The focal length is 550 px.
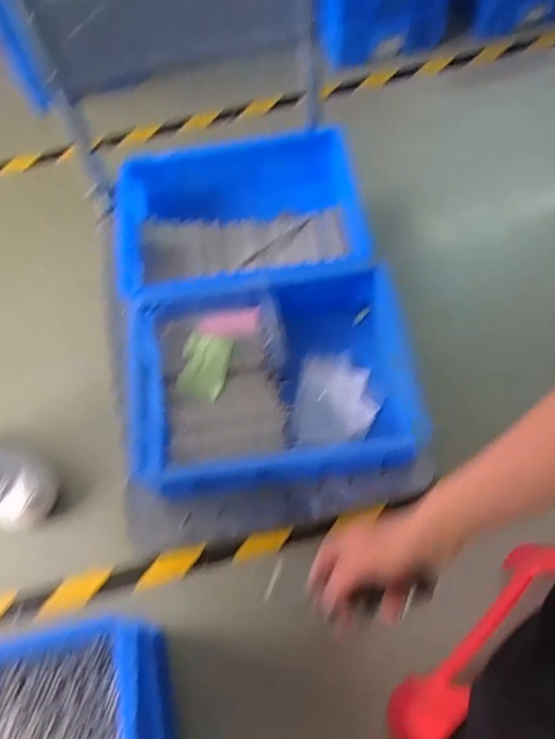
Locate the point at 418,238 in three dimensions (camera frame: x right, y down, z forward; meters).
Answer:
(0.426, -0.397, 1.664)

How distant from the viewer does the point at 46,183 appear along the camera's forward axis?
4.066 ft

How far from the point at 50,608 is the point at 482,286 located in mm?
1569

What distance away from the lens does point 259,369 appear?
0.864 meters

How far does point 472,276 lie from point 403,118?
66.5 cm

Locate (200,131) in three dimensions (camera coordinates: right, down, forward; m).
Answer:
(-0.186, -0.574, 1.328)

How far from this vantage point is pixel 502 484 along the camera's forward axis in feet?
1.315

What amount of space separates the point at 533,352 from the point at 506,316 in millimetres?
189

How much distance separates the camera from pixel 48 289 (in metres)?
1.059

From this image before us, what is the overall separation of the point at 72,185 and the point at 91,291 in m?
0.331

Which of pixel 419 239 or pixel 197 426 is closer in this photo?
pixel 197 426

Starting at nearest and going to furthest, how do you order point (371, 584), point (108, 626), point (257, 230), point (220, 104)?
point (371, 584), point (108, 626), point (257, 230), point (220, 104)

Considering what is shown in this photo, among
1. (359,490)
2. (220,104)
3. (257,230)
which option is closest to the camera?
(359,490)

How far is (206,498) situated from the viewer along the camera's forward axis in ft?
2.558

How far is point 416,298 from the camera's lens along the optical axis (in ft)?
6.258

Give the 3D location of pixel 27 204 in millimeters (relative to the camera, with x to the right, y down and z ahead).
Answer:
(-562, -372, 1239)

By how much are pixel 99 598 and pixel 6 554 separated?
0.928 ft

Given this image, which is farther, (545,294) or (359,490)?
(545,294)

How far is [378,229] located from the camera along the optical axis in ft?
5.321

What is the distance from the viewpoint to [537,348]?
1.990 m

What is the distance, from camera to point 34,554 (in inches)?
41.54

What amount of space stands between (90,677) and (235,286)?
566mm

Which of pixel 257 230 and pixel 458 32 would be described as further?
pixel 458 32
